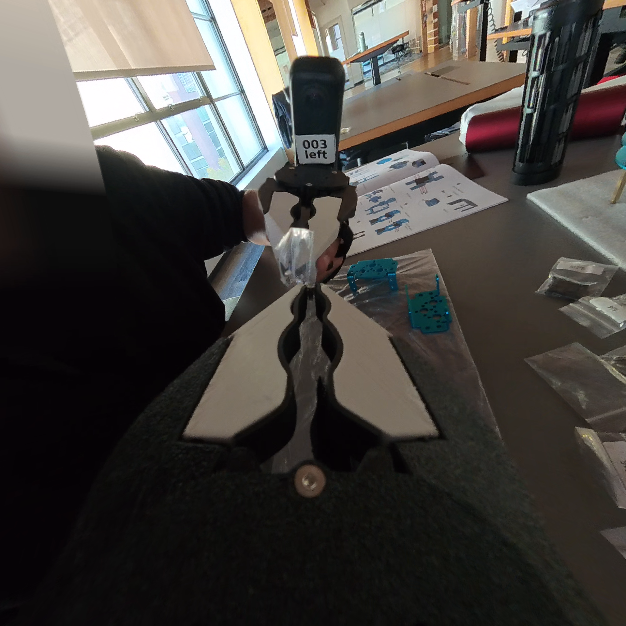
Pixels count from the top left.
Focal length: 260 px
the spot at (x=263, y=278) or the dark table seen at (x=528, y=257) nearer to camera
That's the dark table seen at (x=528, y=257).
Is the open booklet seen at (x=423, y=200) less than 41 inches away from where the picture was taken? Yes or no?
yes
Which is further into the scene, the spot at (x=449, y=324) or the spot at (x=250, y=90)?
It's the spot at (x=250, y=90).
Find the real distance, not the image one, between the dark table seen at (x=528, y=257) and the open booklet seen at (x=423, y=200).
It comes to 8.7 inches.
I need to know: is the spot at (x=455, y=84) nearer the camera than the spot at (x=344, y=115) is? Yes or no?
yes
